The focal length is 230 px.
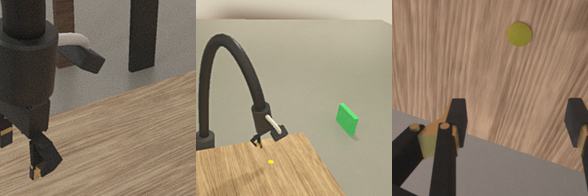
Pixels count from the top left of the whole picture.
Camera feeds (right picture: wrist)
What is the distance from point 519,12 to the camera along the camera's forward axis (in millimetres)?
213

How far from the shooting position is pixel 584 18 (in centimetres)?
20.0

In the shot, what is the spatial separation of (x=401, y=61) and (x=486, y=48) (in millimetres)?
109

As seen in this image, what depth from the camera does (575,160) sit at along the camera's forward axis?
0.959ft

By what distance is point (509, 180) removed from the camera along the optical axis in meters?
1.551

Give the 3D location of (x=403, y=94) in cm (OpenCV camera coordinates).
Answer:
(-11.3, -0.4, 30.9)

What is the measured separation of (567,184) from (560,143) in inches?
50.97

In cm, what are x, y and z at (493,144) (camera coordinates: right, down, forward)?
(2.4, 28.1, 140.9)

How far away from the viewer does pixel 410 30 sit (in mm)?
254

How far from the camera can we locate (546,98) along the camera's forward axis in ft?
0.835

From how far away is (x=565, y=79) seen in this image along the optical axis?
0.236 m

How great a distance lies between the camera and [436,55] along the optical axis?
0.263 metres
